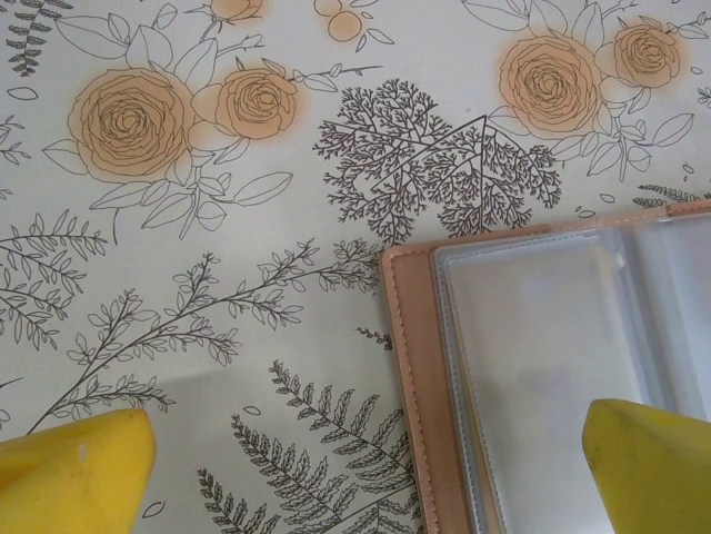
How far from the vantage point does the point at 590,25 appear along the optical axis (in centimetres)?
16.3

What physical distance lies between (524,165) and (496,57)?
0.138 ft

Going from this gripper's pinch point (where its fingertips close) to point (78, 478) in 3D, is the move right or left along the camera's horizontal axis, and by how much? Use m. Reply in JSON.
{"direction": "left", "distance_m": 0.049}

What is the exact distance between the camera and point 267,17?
0.499ft

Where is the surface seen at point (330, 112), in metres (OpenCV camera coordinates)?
(-0.010, -0.053, 0.149)

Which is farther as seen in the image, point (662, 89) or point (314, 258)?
point (662, 89)

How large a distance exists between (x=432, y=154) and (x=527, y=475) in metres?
0.109

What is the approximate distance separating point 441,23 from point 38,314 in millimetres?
167

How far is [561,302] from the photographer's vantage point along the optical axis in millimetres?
144

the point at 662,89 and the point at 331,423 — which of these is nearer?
the point at 331,423

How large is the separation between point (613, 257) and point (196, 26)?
165 mm

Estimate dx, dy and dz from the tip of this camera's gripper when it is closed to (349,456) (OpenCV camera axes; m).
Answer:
(-0.005, 0.024, 0.039)

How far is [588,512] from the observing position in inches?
5.28

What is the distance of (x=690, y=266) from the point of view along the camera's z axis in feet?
0.487

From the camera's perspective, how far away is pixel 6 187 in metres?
0.136

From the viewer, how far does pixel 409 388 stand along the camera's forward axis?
135 mm

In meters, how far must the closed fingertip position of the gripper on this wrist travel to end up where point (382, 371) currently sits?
0.044

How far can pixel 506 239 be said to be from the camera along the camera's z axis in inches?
5.75

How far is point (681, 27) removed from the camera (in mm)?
166

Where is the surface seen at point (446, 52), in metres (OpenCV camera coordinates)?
(0.031, -0.078, 0.156)

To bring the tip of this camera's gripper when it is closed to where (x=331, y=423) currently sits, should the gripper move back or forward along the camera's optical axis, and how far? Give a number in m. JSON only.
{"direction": "forward", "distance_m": 0.040}

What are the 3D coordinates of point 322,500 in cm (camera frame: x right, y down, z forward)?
(-1.1, 7.0, 13.0)

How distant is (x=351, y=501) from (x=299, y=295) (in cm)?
6.5

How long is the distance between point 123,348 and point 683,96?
0.709 feet
